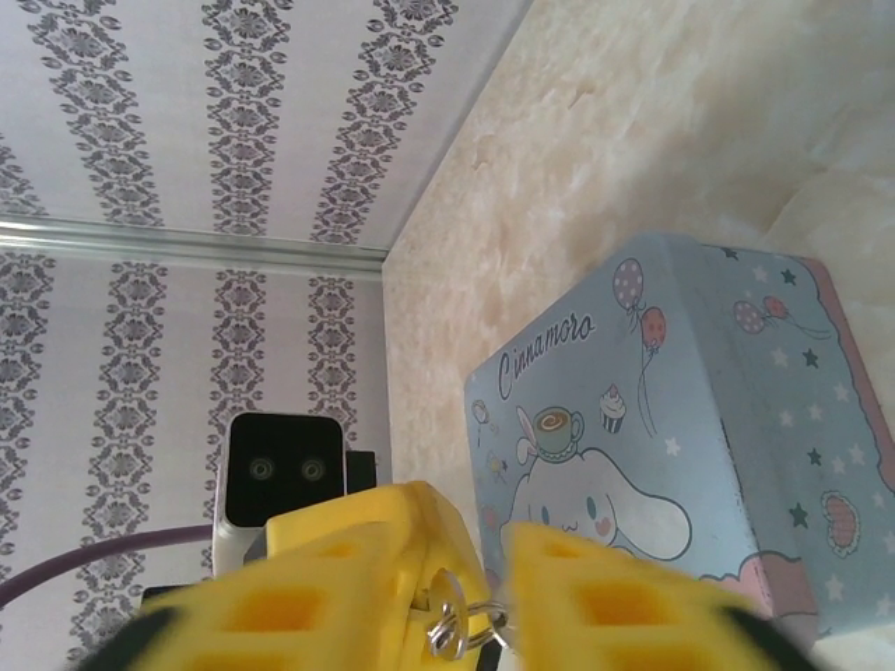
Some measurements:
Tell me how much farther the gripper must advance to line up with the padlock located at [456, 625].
To be level with the padlock located at [456, 625], the gripper must still advance 8 mm.

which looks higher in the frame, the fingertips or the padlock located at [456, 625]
The fingertips are higher in the frame.

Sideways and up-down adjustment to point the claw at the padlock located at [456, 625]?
Centering the claw on the padlock located at [456, 625] means moving it 1 mm to the right and 31 mm down.

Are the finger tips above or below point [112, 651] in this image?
In the image, the finger tips are above point [112, 651].

